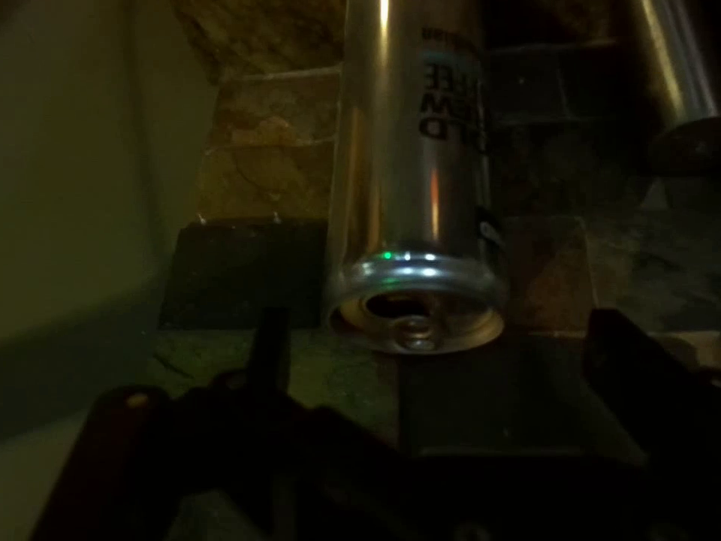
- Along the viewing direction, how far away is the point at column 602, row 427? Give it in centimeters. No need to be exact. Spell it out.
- Eighteen centimetres.
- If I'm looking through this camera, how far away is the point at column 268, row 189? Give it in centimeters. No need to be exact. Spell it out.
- Twenty-five centimetres.
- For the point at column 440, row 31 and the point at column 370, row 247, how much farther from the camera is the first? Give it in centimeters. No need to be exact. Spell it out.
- Three centimetres.
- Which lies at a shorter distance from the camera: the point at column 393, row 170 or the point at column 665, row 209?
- The point at column 393, row 170.
